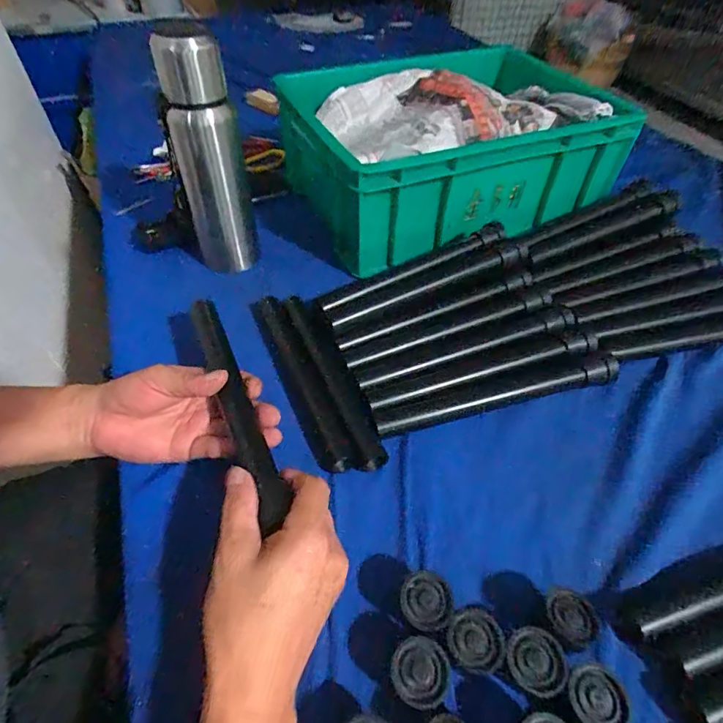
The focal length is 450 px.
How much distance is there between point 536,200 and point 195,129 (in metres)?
0.429

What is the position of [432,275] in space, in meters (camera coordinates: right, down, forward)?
(0.078, -0.095, 0.496)

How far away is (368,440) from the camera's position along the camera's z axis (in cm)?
40.0

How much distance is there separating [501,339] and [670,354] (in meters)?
0.176

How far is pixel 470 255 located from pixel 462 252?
11mm

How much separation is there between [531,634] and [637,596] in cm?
9.0

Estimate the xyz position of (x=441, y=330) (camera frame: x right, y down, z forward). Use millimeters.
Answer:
(85, -33, 479)

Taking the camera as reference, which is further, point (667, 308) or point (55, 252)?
point (55, 252)

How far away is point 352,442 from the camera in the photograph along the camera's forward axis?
1.313 feet

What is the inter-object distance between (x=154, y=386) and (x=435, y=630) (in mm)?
273

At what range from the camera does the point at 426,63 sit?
0.690 metres

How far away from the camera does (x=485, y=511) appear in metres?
0.363

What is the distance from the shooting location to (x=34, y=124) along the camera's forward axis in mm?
1045

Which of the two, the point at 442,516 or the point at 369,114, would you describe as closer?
the point at 442,516

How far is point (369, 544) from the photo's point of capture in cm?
34.9

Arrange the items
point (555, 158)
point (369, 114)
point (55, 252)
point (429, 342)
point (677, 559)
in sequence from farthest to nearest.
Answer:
1. point (55, 252)
2. point (369, 114)
3. point (555, 158)
4. point (429, 342)
5. point (677, 559)

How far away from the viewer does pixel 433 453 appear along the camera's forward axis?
0.392 metres

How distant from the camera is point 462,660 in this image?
0.911ft

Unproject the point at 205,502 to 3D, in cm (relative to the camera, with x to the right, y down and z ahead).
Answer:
(-12.7, 11.5, 36.8)

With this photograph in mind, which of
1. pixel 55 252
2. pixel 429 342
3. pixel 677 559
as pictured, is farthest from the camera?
pixel 55 252

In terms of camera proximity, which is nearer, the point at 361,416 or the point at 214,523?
the point at 214,523

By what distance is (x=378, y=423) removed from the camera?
1.332 ft

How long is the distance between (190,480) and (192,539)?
0.048 meters
